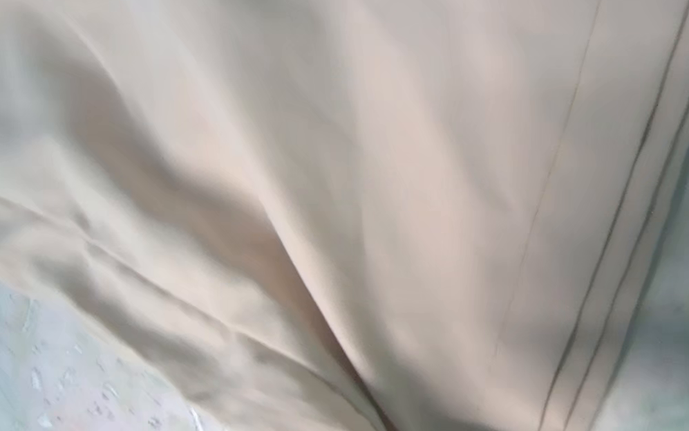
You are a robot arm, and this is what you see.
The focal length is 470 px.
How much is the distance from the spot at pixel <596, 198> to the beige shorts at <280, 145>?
Approximately 0.108 meters
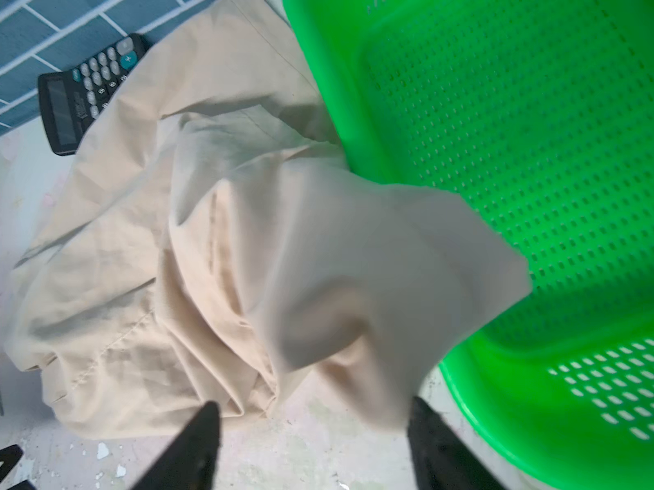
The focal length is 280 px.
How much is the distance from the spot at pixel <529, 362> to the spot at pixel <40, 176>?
Approximately 0.627 meters
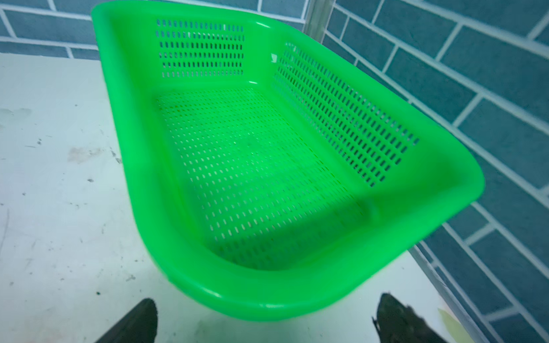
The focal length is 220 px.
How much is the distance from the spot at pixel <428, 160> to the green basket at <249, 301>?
Approximately 0.210 meters
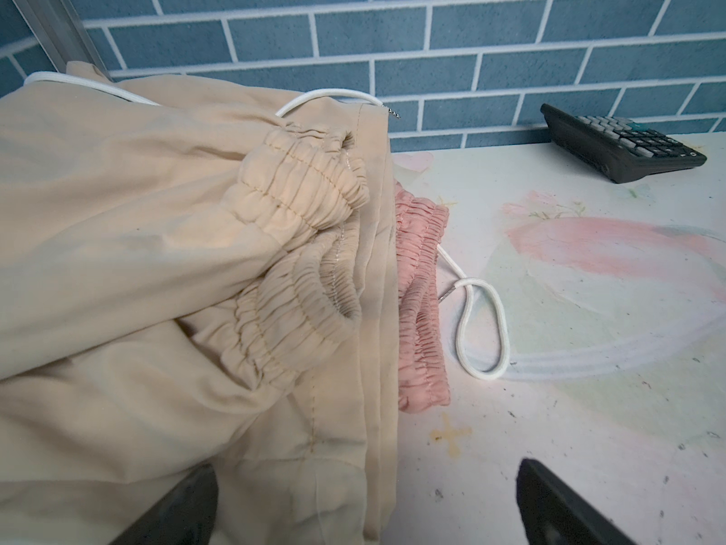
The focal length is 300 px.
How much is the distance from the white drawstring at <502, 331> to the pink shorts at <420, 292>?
Approximately 0.076 meters
